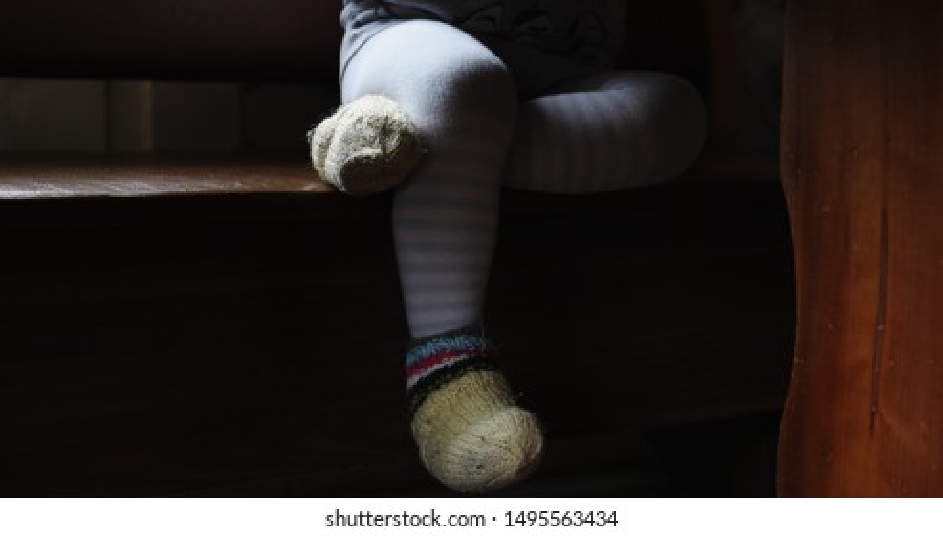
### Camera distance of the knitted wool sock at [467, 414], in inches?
45.4

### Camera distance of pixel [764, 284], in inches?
55.7

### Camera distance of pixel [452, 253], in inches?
46.7

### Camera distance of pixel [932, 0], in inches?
36.2

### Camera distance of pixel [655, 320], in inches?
53.7

